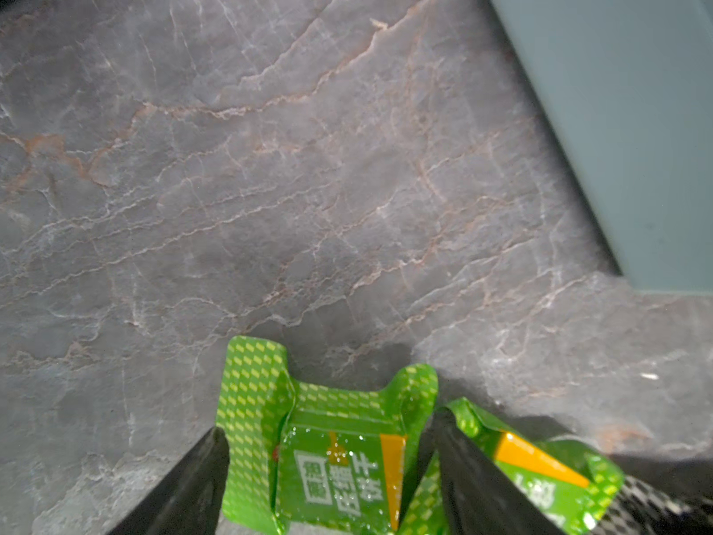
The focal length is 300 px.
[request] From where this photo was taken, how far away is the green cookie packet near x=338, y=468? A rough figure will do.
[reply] Relative to the camera, the green cookie packet near x=338, y=468 sits at a depth of 96 mm.
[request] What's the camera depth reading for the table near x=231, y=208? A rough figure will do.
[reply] The table near x=231, y=208 sits 118 mm from the camera.
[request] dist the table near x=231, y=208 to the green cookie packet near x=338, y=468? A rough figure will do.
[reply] Measured in 3D, the distance from the table near x=231, y=208 to the green cookie packet near x=338, y=468 is 97 mm.
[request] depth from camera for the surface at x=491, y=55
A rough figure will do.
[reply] The surface at x=491, y=55 lies at roughly 125 mm from the camera.
